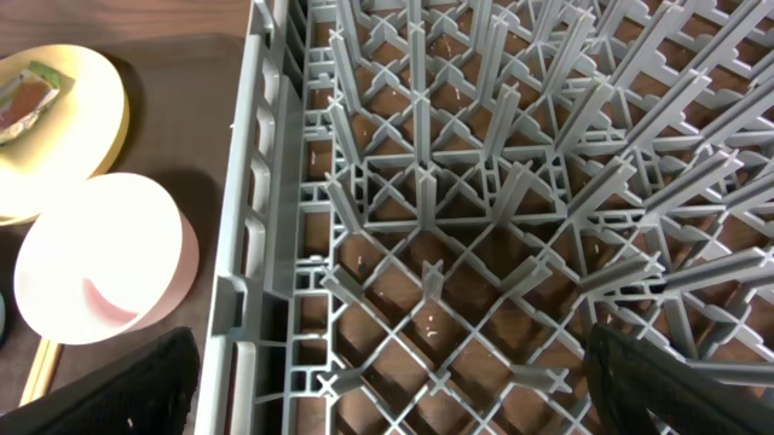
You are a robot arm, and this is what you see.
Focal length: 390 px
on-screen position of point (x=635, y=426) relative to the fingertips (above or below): below
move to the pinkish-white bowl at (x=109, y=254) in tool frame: left by 21.7 centimeters, down by 8.4 centimeters, forward by 19.3 centimeters
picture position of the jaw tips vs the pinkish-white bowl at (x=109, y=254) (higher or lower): lower
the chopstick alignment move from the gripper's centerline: left by 25.3 centimeters, down by 15.1 centimeters
